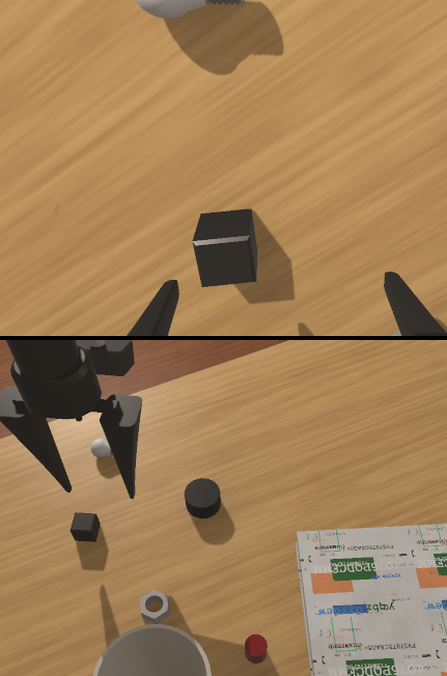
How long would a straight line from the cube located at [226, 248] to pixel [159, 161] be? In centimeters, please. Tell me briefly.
Best guess: 4.5 centimetres.
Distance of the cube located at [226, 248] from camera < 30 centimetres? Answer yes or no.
Yes.
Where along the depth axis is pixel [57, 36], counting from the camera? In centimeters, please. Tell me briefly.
About 13.8 centimetres.
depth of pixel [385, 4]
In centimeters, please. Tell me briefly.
12.0 centimetres from the camera.
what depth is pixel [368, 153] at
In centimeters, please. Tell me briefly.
I'd say 14.4 centimetres.
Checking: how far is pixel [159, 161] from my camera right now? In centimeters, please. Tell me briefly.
Maybe 15.5 centimetres.
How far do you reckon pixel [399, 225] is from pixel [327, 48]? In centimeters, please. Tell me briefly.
Best guess: 8.6 centimetres.
